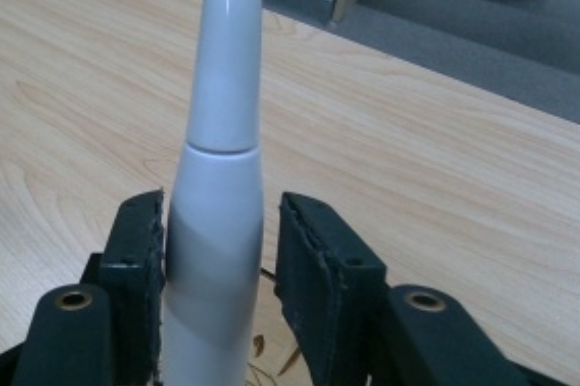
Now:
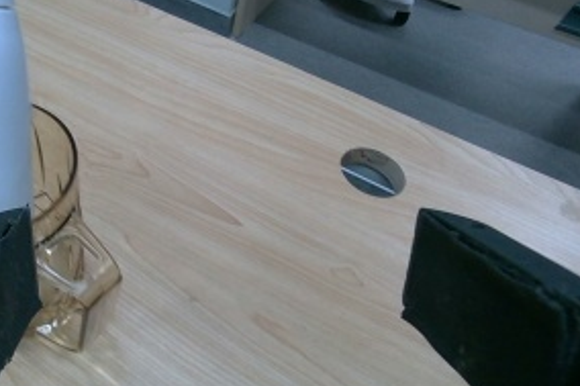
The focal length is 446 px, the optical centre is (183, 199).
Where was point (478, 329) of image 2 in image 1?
on the gripper
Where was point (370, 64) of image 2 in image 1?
[500, 44]
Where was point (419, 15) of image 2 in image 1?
out of view
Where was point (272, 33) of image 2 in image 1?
[379, 15]
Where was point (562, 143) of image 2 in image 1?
out of view
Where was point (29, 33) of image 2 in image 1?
[156, 68]
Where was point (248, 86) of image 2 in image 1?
[443, 129]
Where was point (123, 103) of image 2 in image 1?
[284, 161]
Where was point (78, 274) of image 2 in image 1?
out of view
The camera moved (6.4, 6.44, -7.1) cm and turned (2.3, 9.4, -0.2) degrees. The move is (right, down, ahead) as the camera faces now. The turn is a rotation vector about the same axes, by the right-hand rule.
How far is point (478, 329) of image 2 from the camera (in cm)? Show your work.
In image 1: it moves with the camera, so can't triangulate
Depth by eye ≈ 7.5 cm
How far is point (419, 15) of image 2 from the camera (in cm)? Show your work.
In image 1: out of view, so can't triangulate
Depth by eye ≈ 169.5 cm
